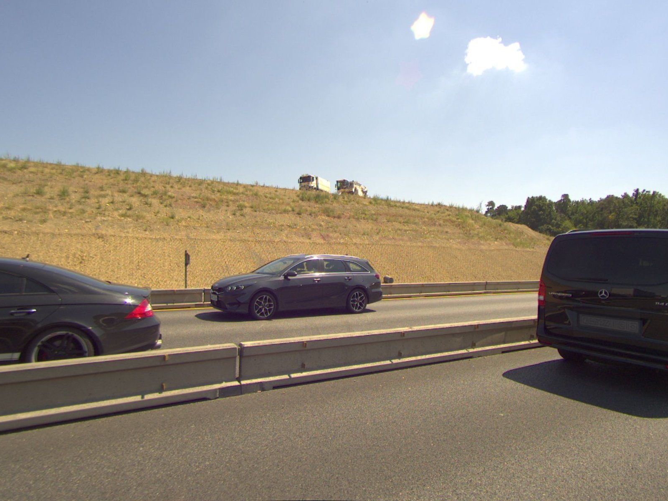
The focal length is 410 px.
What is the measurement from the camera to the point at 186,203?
47479 millimetres

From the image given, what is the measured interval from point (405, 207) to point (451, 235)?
13.6m

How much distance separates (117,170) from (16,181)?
10.8m

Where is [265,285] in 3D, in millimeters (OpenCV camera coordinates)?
(-1557, 769, 9290)

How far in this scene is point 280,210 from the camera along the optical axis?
5439 cm

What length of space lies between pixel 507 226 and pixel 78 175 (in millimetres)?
71392

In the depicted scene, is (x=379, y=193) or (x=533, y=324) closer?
(x=533, y=324)

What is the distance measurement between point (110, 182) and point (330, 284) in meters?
44.4

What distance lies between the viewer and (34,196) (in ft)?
127

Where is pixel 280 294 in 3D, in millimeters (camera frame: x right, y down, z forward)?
(-1276, 1012, 9705)

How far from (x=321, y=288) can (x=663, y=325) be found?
6.96m

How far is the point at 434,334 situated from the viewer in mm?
5964

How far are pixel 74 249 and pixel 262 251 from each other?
15.7m

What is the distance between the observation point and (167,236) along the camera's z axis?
36.4 metres

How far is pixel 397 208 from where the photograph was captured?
2755 inches

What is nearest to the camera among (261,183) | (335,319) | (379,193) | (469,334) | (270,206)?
(469,334)

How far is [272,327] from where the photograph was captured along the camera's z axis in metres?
8.01

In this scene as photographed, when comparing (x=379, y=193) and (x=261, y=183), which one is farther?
(x=379, y=193)

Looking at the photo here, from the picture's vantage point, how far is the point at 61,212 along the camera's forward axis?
37987 millimetres

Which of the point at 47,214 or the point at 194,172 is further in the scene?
the point at 194,172

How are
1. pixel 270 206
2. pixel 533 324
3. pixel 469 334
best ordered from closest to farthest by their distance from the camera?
1. pixel 533 324
2. pixel 469 334
3. pixel 270 206

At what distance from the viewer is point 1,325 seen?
13.3 feet

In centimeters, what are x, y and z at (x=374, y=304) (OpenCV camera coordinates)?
(108, 140, 1103)
